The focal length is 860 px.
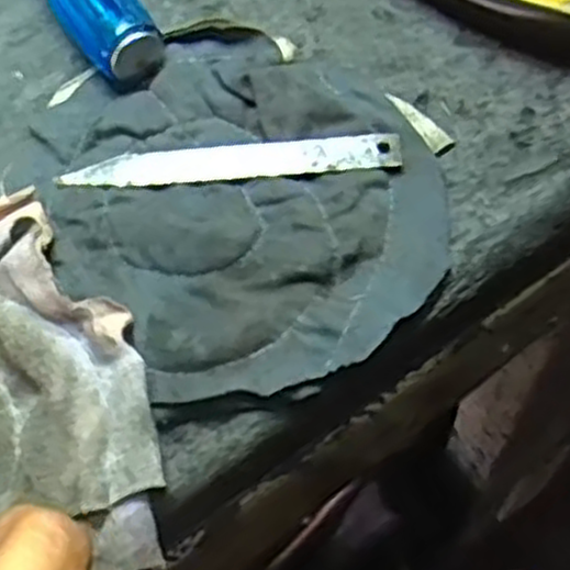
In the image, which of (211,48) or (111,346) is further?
(211,48)

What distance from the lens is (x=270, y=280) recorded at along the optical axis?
0.286 metres

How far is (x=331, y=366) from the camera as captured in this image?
10.70 inches

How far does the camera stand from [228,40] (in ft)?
1.090

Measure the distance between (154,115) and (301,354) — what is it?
11.1 centimetres

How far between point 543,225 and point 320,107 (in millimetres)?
89

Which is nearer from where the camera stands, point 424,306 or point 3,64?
point 424,306

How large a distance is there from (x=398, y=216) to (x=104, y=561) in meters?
0.146

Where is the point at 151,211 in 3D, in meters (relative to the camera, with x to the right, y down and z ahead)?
(-0.046, -0.025, 0.300)

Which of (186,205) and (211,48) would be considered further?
(211,48)

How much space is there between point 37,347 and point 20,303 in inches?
0.71

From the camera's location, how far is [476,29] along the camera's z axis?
32.9cm

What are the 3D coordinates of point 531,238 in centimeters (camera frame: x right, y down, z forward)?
(8.6, -1.6, 29.5)

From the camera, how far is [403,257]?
0.950ft

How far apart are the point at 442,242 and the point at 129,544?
0.140 metres

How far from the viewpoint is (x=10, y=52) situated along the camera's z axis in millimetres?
349

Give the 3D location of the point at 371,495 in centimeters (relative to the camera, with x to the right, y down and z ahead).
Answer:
(6.4, 15.5, 62.5)

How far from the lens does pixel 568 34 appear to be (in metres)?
0.306

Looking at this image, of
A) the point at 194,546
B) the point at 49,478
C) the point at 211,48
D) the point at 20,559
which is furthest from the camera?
the point at 211,48

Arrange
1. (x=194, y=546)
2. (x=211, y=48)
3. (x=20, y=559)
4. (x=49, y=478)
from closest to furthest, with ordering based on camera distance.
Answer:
(x=20, y=559), (x=49, y=478), (x=194, y=546), (x=211, y=48)

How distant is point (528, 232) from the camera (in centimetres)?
29.5

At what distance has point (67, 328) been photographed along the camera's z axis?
0.927ft

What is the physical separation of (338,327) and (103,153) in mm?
115
